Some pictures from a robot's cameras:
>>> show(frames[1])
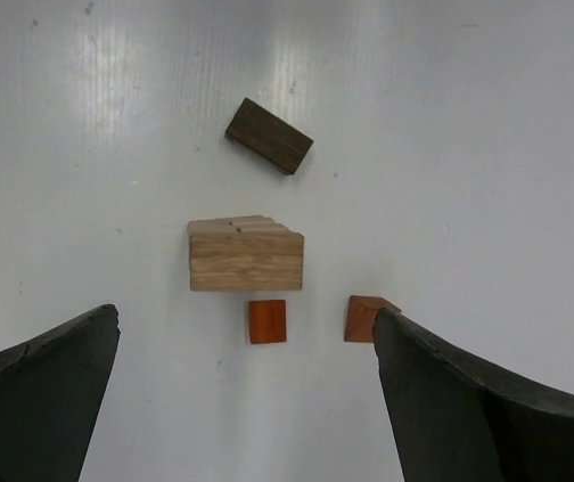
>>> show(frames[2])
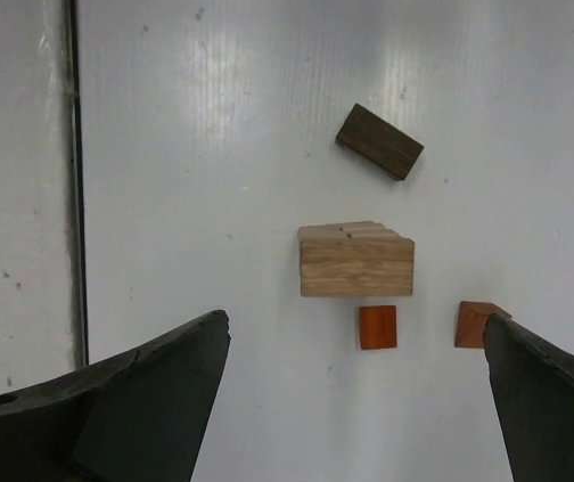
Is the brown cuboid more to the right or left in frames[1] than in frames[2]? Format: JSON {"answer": "left"}
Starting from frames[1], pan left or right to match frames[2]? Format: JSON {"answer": "left"}
